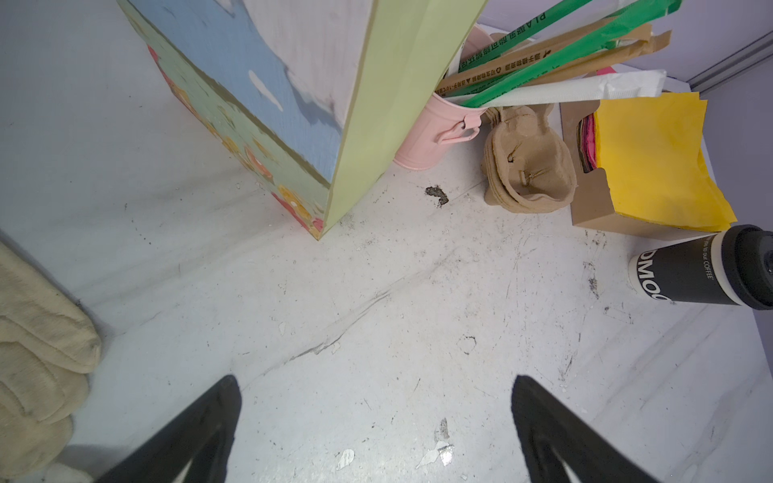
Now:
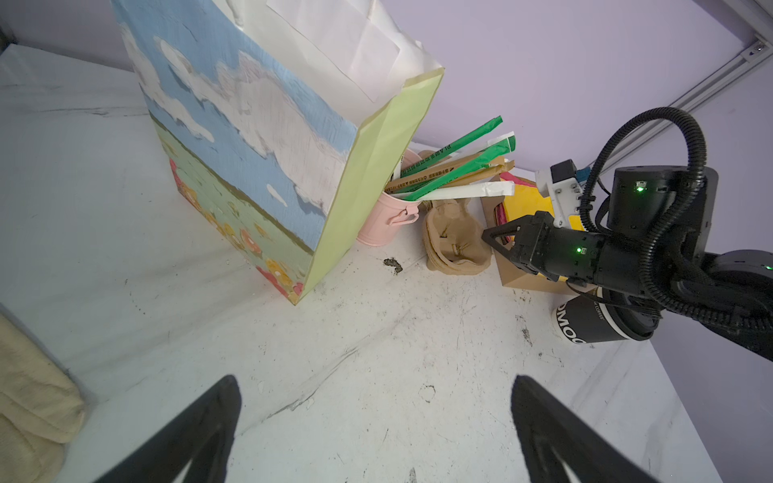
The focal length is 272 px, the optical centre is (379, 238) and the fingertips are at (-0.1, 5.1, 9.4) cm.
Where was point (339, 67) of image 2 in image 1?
out of view
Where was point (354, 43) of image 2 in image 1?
out of view
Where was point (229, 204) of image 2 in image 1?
[220, 109]
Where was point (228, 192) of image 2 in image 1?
[212, 91]
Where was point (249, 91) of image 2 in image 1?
out of view
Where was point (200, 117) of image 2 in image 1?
out of view
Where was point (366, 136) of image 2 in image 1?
out of view
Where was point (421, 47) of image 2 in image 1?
out of view
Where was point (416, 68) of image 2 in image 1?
out of view
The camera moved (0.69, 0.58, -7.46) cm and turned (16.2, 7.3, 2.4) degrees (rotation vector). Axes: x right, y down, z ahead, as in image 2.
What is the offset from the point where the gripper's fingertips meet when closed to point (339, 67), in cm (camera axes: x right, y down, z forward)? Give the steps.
Same point in image 1: out of view, so can't triangulate
Depth by eye: about 23.5 cm
Right of the camera: about -3.5 cm
Down from the camera: about -13.8 cm
Offset = (right, down, depth) - fingertips = (-3.5, -13.8, 23.5) - (-0.1, 5.1, 9.4) = (-3.4, -18.9, 14.1) cm
Between the fingers? no
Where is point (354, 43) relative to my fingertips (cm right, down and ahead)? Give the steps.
Same point in image 1: out of view, so can't triangulate
Depth by eye: about 22.0 cm
Right of the camera: about -2.0 cm
Down from the camera: about -14.7 cm
Offset = (right, down, depth) - fingertips = (-2.0, -14.7, 22.0) - (-0.1, 5.1, 9.4) = (-1.9, -19.8, 12.6) cm
Between the fingers? no
